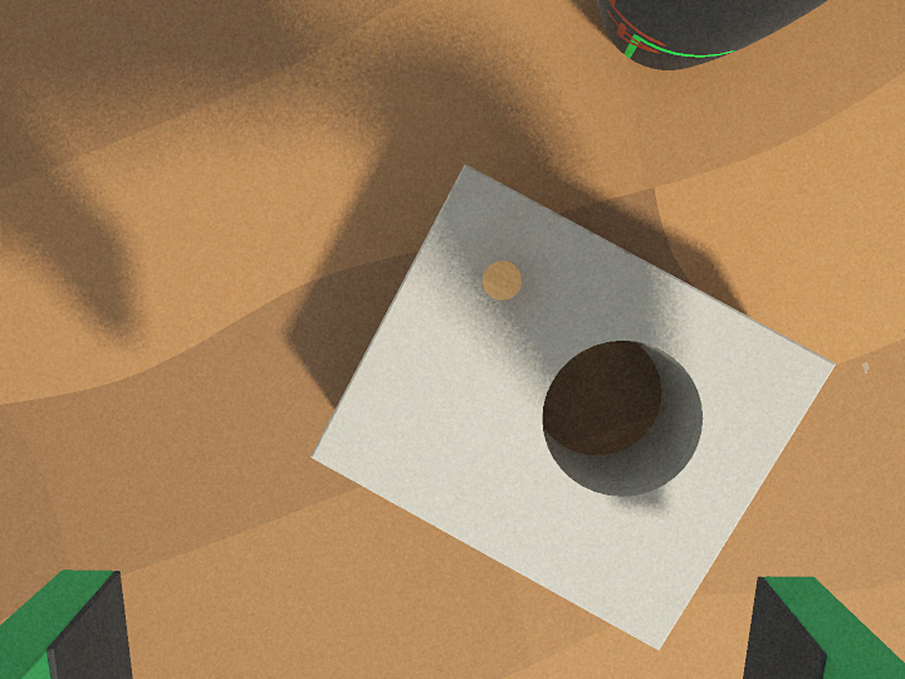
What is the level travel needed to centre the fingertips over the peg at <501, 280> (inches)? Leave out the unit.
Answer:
2.2
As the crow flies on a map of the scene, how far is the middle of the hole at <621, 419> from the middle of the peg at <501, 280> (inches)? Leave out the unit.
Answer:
1.4
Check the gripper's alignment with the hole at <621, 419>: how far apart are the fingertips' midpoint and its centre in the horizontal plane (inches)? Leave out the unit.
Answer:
1.7
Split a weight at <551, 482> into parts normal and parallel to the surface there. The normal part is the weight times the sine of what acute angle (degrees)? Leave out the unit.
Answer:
90
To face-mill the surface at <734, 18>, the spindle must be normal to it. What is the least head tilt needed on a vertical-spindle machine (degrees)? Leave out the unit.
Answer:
85
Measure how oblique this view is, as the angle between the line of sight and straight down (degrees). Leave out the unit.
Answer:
6
